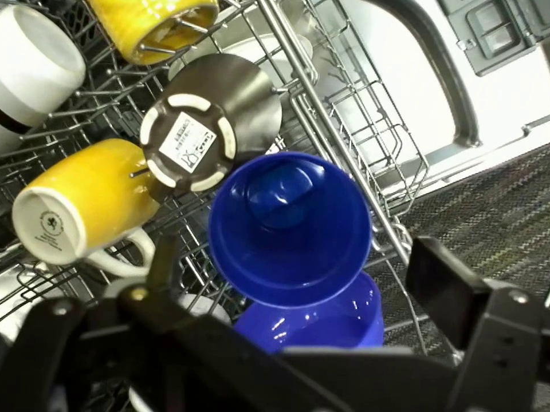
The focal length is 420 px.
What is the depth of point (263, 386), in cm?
7.4
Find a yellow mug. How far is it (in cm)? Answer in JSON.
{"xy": [98, 200], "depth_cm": 29.0}
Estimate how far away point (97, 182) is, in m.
0.30
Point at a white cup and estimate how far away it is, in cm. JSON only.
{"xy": [6, 80], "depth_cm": 32.6}
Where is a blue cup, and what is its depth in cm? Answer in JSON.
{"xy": [292, 246], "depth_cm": 33.3}
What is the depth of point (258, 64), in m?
0.33
